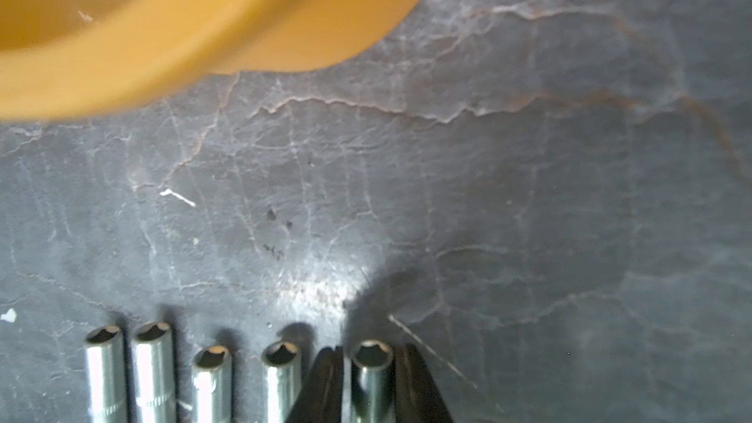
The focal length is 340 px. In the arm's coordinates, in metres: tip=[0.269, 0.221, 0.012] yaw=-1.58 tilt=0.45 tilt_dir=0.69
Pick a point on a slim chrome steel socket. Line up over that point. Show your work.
Slim chrome steel socket: pixel (370, 404)
Spot straight below the gripper: (369, 363)
Gap right in the picture: about 0.004 m
Gap up in the picture: about 0.000 m
Picture right, in the arm's axes = (cos(yaw), sin(yaw)) = (cos(-1.58), sin(-1.58)) = (-0.009, -1.000)
Picture up, in the arm's axes = (-sin(yaw), cos(yaw)) = (1.000, -0.009)
Move = gap right * picture right + gap up * picture up = 0.004 * (-0.009, -1.000) + 0.000 * (1.000, -0.009) = (0.000, -0.004) m
Target = tip + move = (0.269, 0.221) + (0.000, -0.004) = (0.269, 0.217) m
Length of the move = sqrt(0.000^2 + (-0.004)^2) = 0.004 m
Already lined up (within 0.02 m)? 0.004 < 0.02, so yes
